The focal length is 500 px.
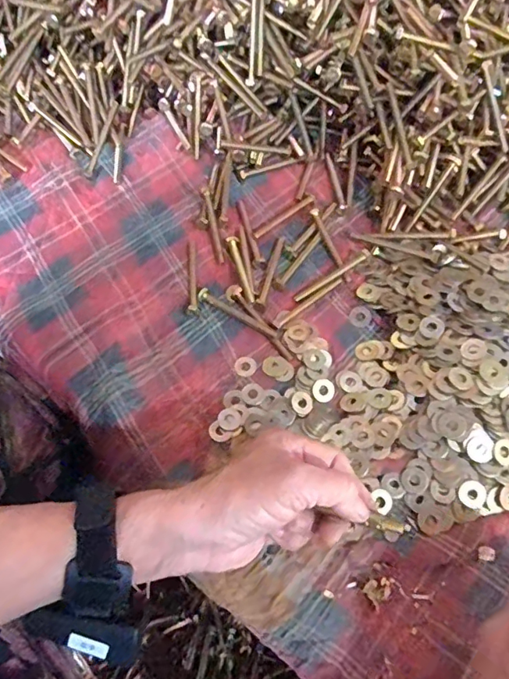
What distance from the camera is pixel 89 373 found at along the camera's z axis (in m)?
0.427

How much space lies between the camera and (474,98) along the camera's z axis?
1.598 feet

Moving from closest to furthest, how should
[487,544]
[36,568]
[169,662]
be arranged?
[36,568], [487,544], [169,662]

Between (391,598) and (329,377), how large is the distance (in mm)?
175

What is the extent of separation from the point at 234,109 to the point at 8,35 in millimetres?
256

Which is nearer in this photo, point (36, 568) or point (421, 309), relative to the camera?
point (36, 568)

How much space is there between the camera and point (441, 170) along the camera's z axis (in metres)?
0.511

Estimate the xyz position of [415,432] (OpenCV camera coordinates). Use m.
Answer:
(0.125, 0.072, 0.390)

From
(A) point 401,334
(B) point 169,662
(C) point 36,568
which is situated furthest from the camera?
(B) point 169,662

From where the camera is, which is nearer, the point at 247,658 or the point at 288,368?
the point at 288,368

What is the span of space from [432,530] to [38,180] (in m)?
0.505

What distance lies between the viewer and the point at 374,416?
41.1 cm

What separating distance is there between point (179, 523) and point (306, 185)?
15.29 inches

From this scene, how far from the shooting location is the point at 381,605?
13.74 inches

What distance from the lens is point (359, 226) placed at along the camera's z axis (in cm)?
51.7

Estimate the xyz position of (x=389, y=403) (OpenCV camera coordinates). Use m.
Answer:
(0.111, 0.053, 0.415)

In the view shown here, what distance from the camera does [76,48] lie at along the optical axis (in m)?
0.554

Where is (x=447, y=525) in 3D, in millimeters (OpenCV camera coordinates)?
(144, 139, 374)

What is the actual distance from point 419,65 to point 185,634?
0.679 metres

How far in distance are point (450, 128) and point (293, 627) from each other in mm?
460

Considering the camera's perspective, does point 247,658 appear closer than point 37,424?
No

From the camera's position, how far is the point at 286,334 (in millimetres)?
454

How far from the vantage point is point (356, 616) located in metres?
0.349
